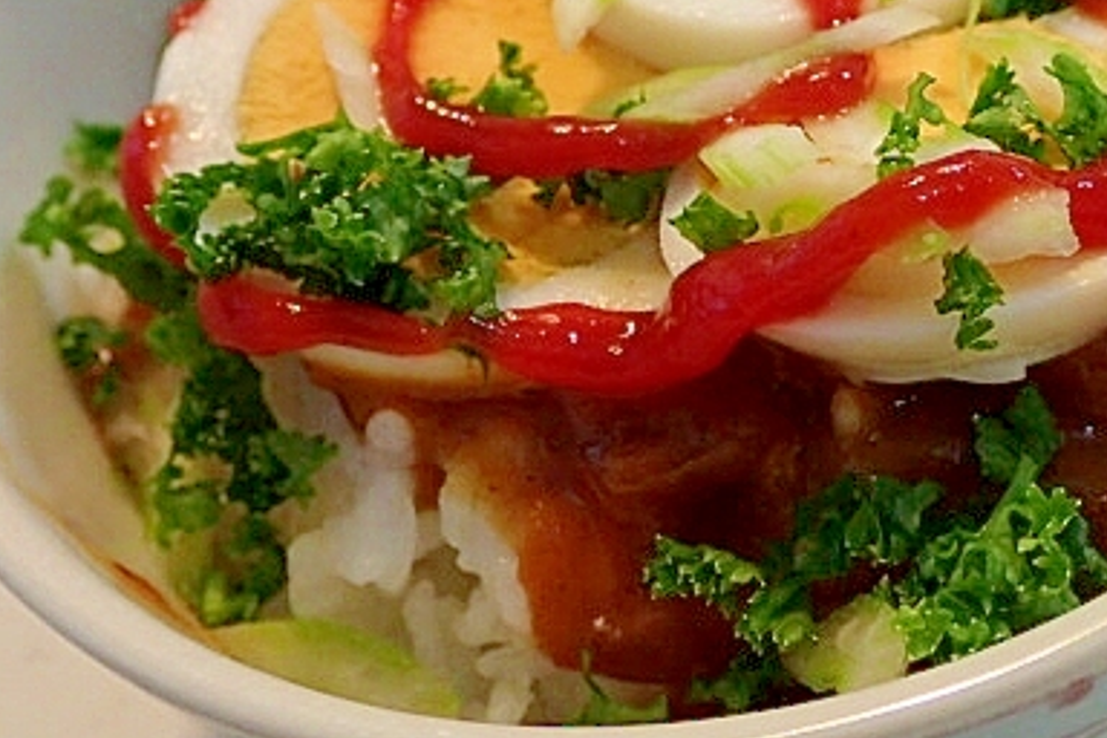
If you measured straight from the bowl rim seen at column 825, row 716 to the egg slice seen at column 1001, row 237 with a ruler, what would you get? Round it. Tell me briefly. Close to 5 cm.
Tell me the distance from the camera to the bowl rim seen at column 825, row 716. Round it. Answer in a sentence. The camera is 23 cm from the bowl rim seen at column 825, row 716.
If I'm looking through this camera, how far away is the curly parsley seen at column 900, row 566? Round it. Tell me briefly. 26 cm, roughly.
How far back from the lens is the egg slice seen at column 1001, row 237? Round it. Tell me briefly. Looks like 26 cm.
